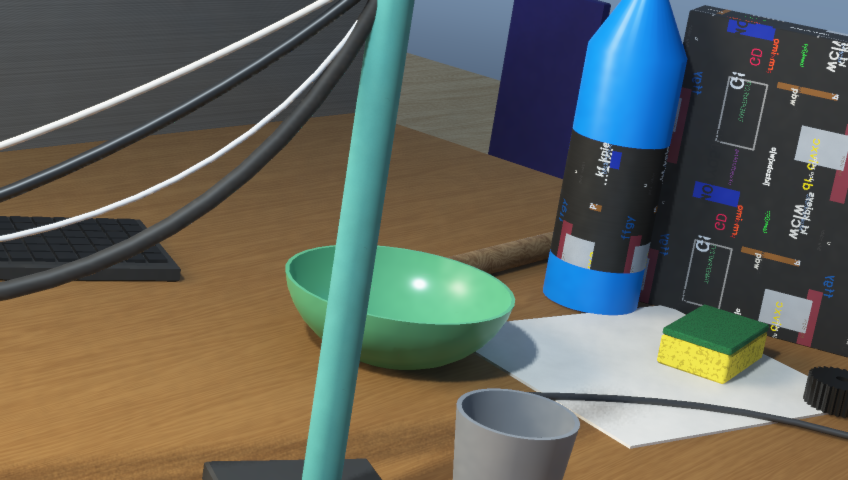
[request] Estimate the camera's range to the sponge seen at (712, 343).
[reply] I'd say 4.5 feet.
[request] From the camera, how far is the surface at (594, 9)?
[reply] I'd say 13.7 feet.
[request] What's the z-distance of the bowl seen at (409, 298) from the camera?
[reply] 4.5 feet.
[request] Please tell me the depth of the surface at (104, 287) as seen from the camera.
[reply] I'd say 4.5 feet.
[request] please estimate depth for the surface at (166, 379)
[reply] Maybe 3.9 feet.
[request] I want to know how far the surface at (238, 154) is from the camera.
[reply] I'd say 6.0 feet.
